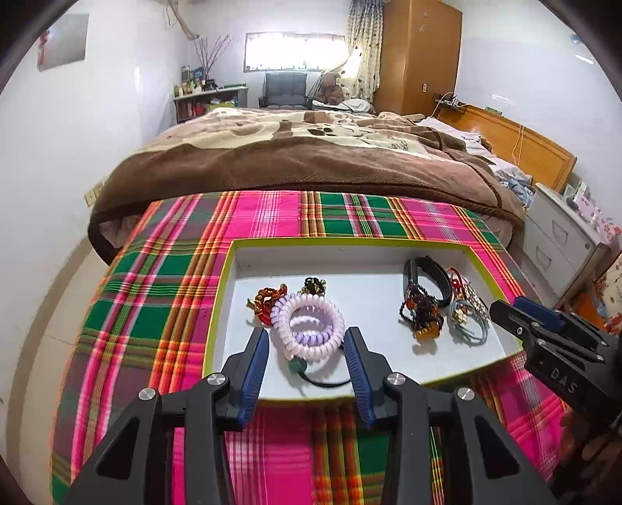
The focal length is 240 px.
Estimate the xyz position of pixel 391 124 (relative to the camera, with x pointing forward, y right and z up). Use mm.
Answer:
(1137, 484, 857)

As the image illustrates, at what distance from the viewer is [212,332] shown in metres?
0.155

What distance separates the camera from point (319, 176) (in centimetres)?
63.6

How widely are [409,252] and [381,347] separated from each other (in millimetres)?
117

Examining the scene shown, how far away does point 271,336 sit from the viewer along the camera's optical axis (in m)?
0.189

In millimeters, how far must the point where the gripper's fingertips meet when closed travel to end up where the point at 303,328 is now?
66

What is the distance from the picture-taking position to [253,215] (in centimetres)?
31.9

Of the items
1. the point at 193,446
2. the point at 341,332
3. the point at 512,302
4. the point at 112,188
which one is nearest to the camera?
the point at 193,446

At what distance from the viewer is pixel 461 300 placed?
0.692 feet

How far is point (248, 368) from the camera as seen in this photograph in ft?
0.276

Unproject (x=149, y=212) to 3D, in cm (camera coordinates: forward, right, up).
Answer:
(32.3, -26.2, 9.8)

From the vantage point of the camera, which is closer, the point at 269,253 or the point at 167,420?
the point at 167,420

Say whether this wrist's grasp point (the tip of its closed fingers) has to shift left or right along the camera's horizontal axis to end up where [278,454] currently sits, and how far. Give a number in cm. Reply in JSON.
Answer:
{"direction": "left", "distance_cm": 2.0}

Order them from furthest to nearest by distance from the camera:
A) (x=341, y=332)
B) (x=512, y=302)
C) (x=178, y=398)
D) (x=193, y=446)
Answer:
(x=512, y=302) → (x=341, y=332) → (x=178, y=398) → (x=193, y=446)

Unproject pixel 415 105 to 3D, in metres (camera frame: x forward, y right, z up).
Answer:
(1.626, 0.982, 1.524)

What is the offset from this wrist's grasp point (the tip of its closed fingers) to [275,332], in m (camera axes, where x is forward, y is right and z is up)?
(0.061, -0.026, -0.015)

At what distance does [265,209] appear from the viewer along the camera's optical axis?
33.1 cm

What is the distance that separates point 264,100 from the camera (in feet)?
6.733

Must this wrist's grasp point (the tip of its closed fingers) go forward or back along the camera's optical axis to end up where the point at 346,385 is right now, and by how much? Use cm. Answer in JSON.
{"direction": "forward", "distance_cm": 3.1}

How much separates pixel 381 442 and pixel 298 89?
2.859m

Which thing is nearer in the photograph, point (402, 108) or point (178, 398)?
point (178, 398)

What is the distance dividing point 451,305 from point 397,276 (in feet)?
0.220

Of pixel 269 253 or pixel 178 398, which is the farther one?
pixel 269 253

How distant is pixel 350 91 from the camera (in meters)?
2.118

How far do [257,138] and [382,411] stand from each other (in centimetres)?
87.8

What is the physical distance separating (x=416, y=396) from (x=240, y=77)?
10.007ft

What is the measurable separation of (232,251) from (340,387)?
0.154 metres
